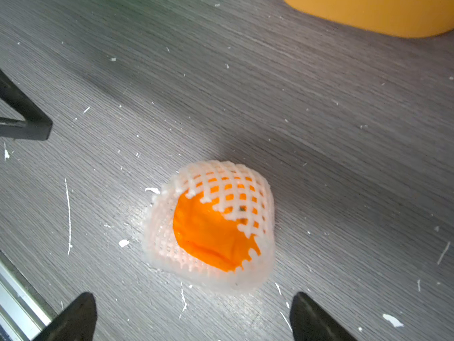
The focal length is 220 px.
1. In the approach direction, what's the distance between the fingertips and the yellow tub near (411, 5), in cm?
8.7 cm
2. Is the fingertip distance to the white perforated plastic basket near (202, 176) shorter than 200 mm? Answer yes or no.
Yes
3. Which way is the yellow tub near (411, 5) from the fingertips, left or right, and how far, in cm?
11.7 cm to the right
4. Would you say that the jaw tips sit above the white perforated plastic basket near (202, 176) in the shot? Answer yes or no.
No
